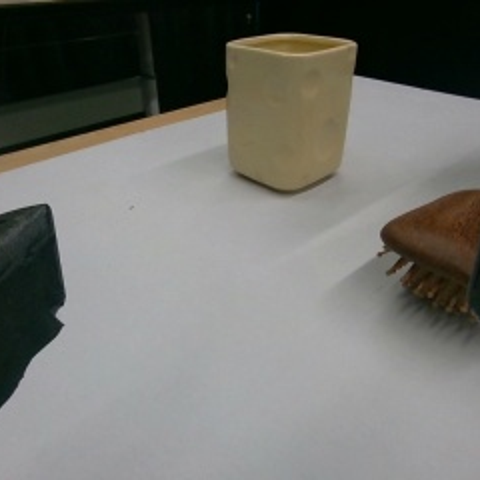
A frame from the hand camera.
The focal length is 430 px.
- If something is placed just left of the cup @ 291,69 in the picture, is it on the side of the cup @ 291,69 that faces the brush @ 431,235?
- No.
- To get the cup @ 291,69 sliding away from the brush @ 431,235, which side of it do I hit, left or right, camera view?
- Right.
